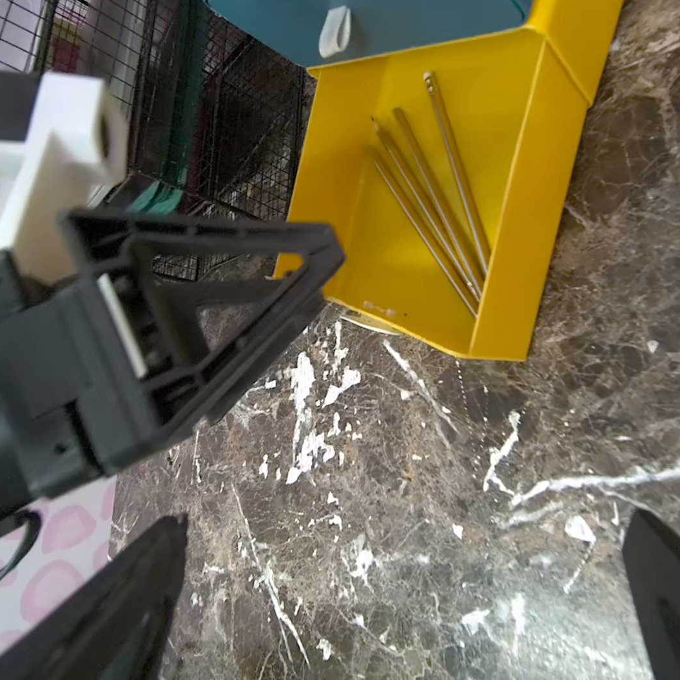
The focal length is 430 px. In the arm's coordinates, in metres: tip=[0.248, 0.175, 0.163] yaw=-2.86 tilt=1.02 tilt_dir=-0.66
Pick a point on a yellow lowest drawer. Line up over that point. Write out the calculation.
Yellow lowest drawer: pixel (518, 79)
Going straight down, the gripper lands at: (625, 488)
Offset right in the image ≈ -0.027 m
Offset up in the image ≈ 0.219 m
Image right, in the arm's axes = (cos(yaw), sin(yaw)) = (cos(-2.86), sin(-2.86)) = (-0.961, -0.278)
Image up, in the arm's axes = (-sin(yaw), cos(yaw)) = (0.278, -0.961)
Move = offset right * image right + offset up * image up = -0.027 * (-0.961, -0.278) + 0.219 * (0.278, -0.961) = (0.087, -0.203) m
Goal = tip + move = (0.248, 0.175) + (0.087, -0.203) = (0.335, -0.028) m
Distance to move = sqrt(0.087^2 + (-0.203)^2) = 0.221 m
Already lined up (within 0.02 m)? 0.221 >= 0.02, so no
